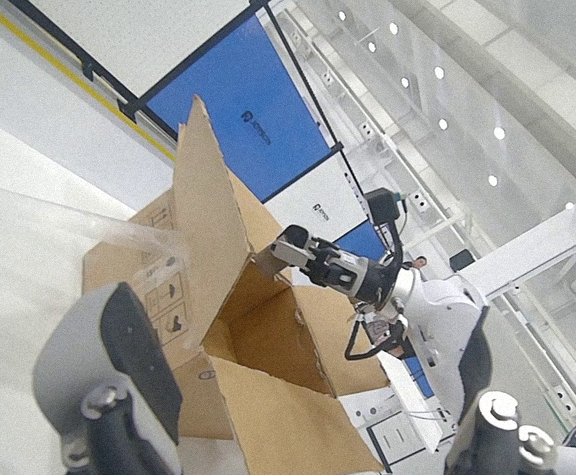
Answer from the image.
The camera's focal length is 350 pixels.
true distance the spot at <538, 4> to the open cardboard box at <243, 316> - 22.0 ft
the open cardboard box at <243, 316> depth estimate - 2.2 ft
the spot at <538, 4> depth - 16.6 ft
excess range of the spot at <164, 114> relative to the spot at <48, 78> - 2.4 ft
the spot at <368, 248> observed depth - 16.3 ft
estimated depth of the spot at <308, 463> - 0.9 ft
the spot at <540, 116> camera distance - 17.8 ft
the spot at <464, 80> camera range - 20.4 ft
